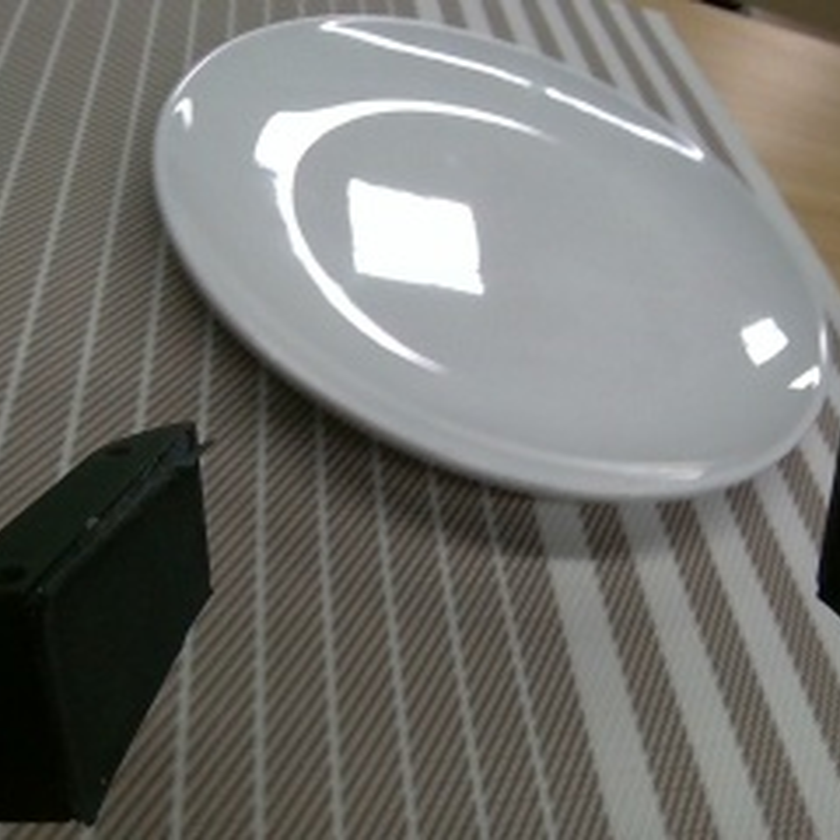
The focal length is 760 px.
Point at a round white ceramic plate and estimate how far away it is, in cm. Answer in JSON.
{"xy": [477, 250], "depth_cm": 23.2}
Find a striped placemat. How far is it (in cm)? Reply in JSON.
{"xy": [488, 663], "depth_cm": 15.1}
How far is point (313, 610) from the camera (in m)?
0.15
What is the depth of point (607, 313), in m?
0.23
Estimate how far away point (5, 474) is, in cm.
14.5
